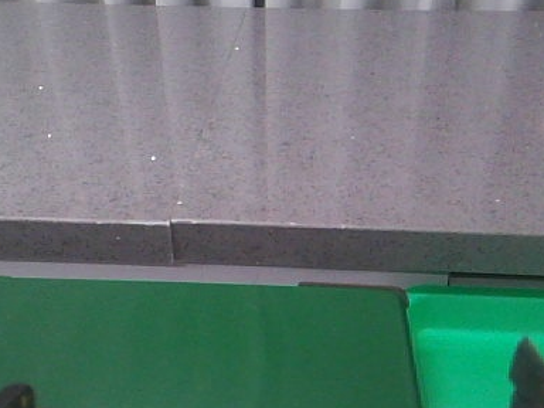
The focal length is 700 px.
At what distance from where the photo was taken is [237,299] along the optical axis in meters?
0.50

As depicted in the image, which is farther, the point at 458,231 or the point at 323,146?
the point at 323,146

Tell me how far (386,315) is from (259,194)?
15.9 cm

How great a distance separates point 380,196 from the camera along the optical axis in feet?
1.92

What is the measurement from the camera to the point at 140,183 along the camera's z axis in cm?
60.2

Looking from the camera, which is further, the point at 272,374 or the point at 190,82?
the point at 190,82

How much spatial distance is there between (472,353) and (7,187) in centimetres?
40.8

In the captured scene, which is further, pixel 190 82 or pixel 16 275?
pixel 190 82

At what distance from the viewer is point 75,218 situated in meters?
0.55

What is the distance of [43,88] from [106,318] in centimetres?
40.2

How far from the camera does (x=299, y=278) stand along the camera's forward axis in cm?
56.9

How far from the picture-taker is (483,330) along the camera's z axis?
57.3 centimetres

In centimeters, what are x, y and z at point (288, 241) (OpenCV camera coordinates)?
(1.3, 3.0, 55.1)

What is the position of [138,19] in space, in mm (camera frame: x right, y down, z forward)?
(-198, -272, 1045)

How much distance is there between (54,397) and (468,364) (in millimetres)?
312

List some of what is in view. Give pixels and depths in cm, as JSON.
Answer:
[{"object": "green tray", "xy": [480, 383], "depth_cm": 52.7}]

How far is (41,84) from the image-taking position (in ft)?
2.65

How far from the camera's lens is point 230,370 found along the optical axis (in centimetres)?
44.1
